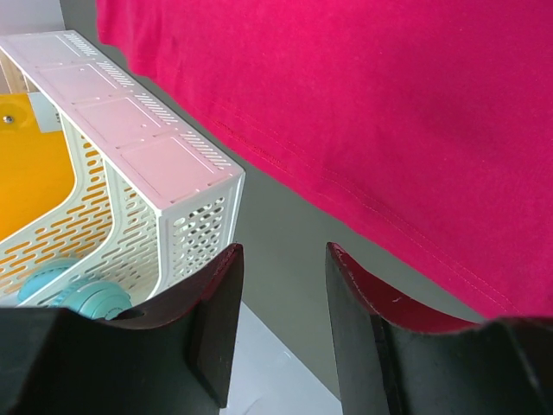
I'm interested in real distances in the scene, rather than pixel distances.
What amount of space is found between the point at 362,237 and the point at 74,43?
16.12 inches

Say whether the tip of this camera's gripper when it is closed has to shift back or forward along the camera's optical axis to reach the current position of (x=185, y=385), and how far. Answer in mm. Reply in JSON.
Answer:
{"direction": "back", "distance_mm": 81}

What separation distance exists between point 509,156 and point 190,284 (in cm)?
15.4

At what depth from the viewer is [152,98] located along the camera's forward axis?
1.165 feet

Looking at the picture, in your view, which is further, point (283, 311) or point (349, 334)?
point (283, 311)

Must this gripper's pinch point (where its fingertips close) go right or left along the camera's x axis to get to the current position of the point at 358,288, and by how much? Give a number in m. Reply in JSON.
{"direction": "right", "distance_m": 0.020}

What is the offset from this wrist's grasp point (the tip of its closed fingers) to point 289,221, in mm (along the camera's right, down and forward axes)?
(6, -7, 145)

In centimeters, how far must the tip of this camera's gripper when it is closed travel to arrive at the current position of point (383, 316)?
8.0

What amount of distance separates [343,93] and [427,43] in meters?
0.055

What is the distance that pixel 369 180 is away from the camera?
0.216 meters

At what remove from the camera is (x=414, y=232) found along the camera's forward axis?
0.209m

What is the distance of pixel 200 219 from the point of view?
30.1 centimetres

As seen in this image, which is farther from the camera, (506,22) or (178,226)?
(178,226)

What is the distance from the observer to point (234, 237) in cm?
36.8

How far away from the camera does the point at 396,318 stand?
0.069 meters

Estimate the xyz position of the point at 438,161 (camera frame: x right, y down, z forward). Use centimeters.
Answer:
(8.5, -2.5, 18.1)

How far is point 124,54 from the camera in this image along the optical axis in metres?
0.355

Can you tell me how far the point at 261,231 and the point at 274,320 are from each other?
0.122m

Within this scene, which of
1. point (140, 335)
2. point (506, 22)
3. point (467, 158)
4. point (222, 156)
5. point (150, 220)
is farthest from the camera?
point (150, 220)

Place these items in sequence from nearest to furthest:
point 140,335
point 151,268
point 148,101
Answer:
point 140,335 → point 148,101 → point 151,268

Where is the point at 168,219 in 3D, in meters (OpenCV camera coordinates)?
(-0.088, 0.009, 0.265)

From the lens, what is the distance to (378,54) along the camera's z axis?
18.1 cm

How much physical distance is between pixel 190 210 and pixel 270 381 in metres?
0.275

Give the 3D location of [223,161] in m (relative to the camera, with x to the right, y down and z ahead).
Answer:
(-0.053, -0.043, 0.309)

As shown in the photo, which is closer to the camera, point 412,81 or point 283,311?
point 412,81

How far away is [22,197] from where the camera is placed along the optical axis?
381 millimetres
